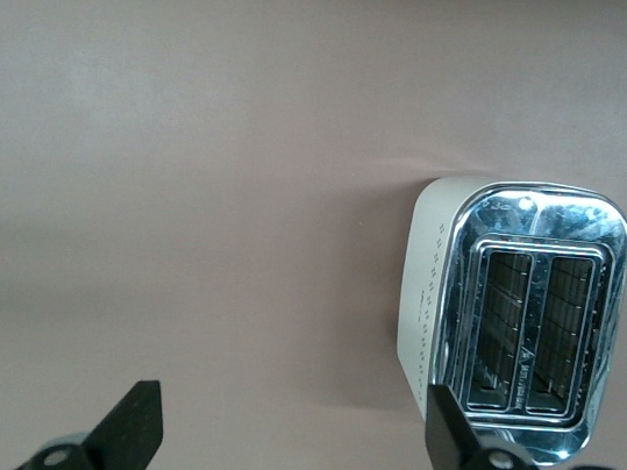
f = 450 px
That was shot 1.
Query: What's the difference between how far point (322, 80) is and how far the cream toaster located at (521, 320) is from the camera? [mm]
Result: The gap is 138 millimeters.
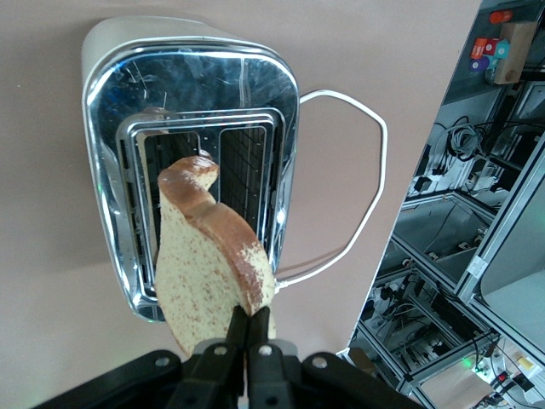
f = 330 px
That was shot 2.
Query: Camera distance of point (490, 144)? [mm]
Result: Estimated at 1912 millimeters.
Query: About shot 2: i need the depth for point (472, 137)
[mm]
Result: It's roughly 1793 millimeters from the lens.
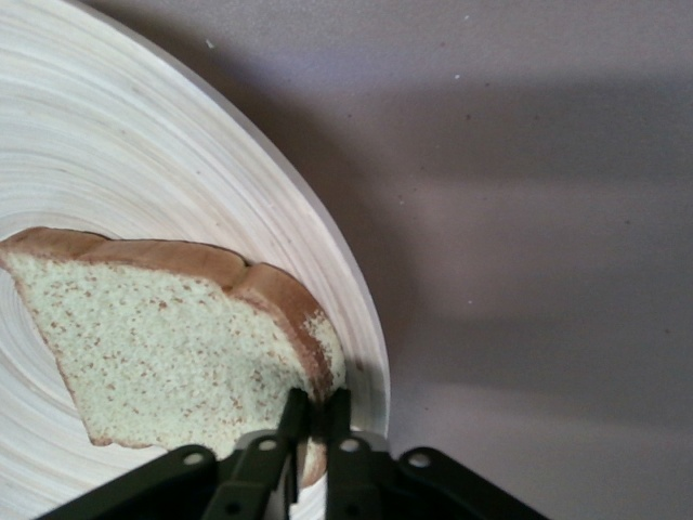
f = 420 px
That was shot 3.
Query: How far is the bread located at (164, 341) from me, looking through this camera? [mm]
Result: Approximately 162 millimeters.
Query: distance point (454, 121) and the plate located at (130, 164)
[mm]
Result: Around 116 millimeters.
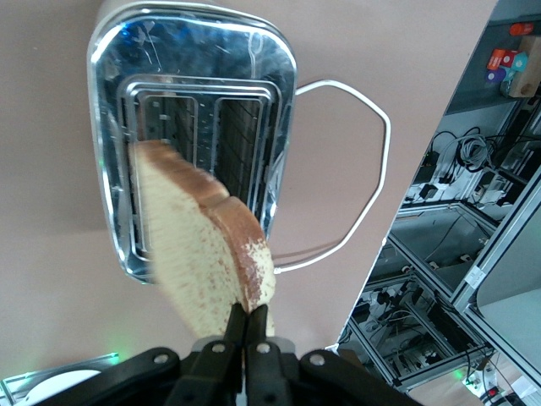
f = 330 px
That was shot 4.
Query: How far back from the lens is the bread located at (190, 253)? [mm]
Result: Around 178 millimeters.
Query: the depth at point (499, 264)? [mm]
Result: I'd say 1138 millimeters.
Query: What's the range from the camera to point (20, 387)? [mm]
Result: Its depth is about 581 millimeters.
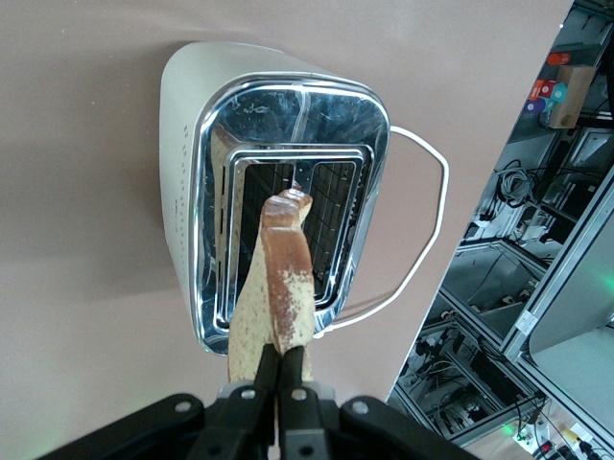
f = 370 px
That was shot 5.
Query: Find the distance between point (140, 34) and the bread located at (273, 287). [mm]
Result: I get 305 millimeters.
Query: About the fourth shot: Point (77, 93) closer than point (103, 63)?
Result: No.
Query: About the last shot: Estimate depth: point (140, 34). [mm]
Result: Maybe 331 millimeters.
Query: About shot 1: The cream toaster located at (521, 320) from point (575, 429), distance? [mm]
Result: It's about 109 millimeters.
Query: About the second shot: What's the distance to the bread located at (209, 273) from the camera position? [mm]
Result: About 157 millimeters.
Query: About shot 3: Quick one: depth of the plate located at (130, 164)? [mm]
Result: Estimated at 150 millimeters.
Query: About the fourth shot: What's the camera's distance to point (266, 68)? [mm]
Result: Roughly 242 millimeters.
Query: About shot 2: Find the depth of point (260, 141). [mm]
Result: Roughly 262 millimeters.
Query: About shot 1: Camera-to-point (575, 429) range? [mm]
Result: 382 millimeters.
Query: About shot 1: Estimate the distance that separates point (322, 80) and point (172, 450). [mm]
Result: Straight line: 503 millimeters.
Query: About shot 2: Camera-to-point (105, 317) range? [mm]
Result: Depth: 506 millimeters.
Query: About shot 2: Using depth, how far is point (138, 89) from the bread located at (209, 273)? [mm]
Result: That's roughly 120 millimeters.
